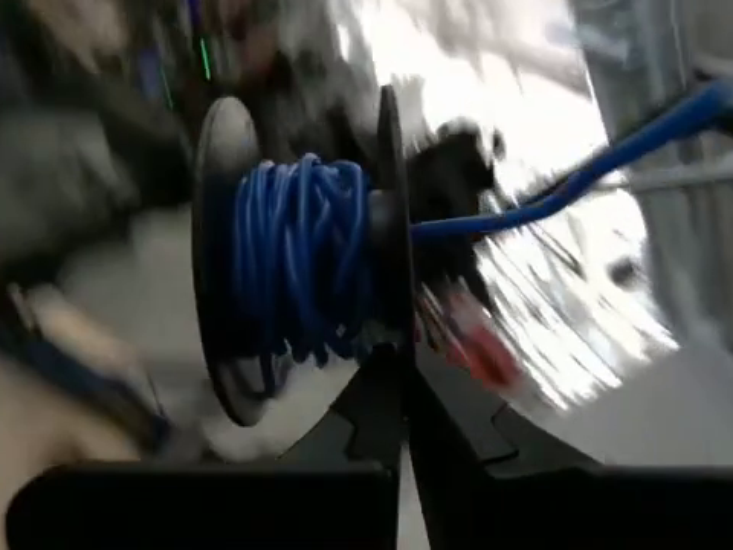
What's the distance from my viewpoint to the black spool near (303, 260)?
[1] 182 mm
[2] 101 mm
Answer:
[2] 101 mm
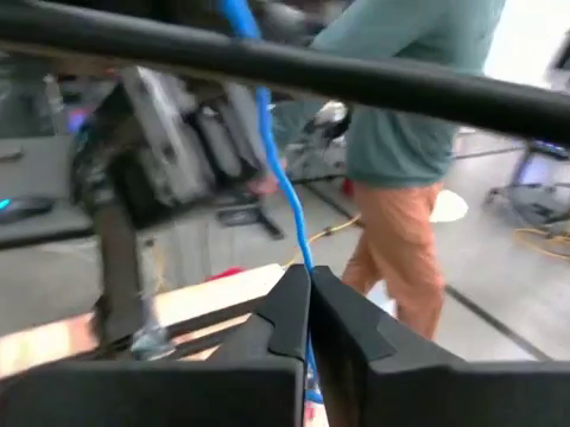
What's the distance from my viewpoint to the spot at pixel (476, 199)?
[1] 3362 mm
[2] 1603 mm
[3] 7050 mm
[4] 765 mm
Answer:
[1] 3362 mm
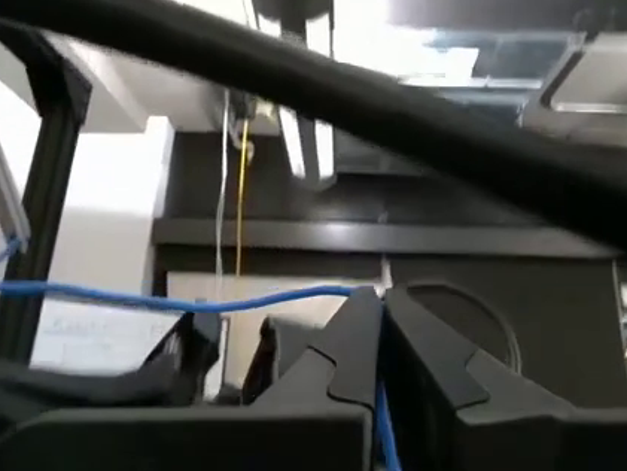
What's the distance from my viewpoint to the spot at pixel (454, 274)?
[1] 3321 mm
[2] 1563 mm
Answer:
[1] 3321 mm
